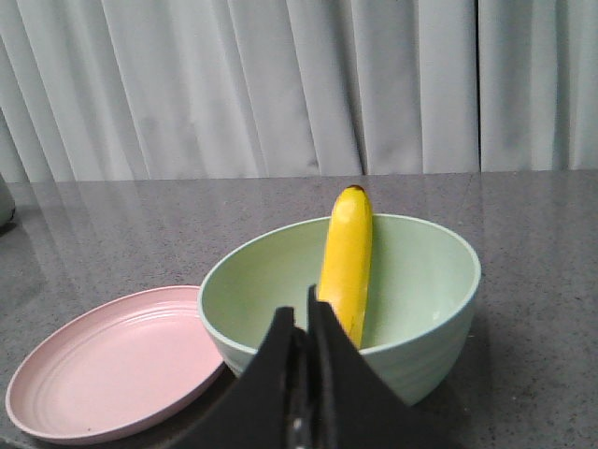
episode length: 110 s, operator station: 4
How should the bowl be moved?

Keep it as level as possible so the yellow item inside doesn't roll out.

Say the depth of the bowl at (420, 281). Report lengths in centimetres.

about 39.2 cm

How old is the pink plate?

Can't tell from the photo.

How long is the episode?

110 s

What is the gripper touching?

It seems to be gripping the near rim of the pale green bowl.

Roughly how much farther back than the spot at pixel (285, 311) is the spot at pixel (409, 128) (centimetres)?

about 67.5 cm

Which is at less depth: the spot at pixel (213, 102) or the spot at pixel (218, 227)?

the spot at pixel (218, 227)

So how far away from us is the spot at pixel (148, 154) in this picture (centimetres)?

about 105.1 cm

